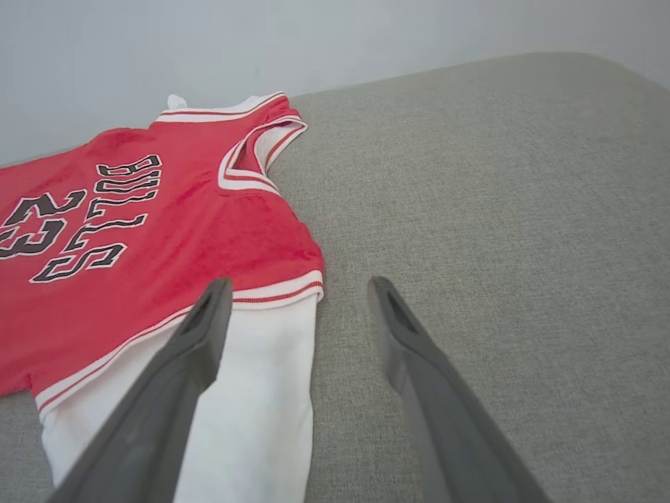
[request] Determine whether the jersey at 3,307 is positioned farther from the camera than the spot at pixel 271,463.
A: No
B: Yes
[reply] B
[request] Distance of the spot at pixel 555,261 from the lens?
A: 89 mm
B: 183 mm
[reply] B
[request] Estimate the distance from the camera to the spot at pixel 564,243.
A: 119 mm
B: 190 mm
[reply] B
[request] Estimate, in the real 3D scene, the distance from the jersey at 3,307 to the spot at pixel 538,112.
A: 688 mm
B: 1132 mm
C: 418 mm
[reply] C
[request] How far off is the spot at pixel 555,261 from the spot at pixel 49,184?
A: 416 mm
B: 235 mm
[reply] A
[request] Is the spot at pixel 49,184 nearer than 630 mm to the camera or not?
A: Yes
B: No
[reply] A
